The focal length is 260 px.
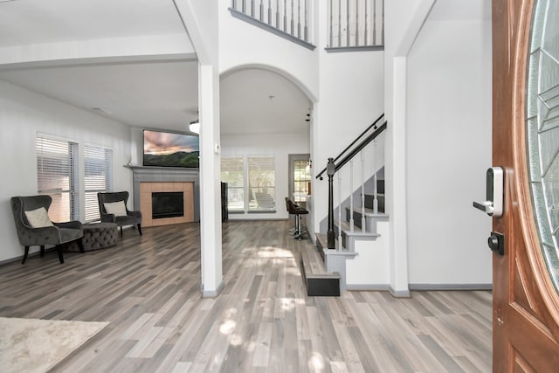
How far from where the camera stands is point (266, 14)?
3973 mm

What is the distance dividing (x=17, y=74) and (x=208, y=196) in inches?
145

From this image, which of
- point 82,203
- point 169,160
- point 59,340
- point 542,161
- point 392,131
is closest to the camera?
point 542,161

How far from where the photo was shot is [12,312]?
253 centimetres

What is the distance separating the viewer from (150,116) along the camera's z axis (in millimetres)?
6160

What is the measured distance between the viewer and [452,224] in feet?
9.46

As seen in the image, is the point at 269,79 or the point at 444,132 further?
the point at 269,79

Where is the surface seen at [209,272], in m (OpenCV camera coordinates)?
(-0.76, 0.93, 2.83)

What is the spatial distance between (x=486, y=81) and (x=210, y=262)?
357 cm

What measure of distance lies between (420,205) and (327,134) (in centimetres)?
185

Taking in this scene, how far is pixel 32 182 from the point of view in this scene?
4488 mm

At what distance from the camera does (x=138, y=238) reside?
19.1 ft

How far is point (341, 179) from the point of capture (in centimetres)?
418

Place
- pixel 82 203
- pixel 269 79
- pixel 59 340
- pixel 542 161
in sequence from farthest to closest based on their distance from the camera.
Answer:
pixel 82 203 > pixel 269 79 > pixel 59 340 > pixel 542 161

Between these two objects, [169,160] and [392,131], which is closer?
[392,131]

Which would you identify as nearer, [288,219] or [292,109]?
[292,109]

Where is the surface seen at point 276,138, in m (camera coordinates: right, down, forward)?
(-0.10, -1.54, 8.36)

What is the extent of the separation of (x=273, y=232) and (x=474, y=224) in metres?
4.22

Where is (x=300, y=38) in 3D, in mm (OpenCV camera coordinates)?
(329, -2272, 4008)

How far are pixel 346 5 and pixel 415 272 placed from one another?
13.9 ft

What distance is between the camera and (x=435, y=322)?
2.26 m

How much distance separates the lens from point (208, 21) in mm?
2717

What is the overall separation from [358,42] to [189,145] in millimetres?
5535
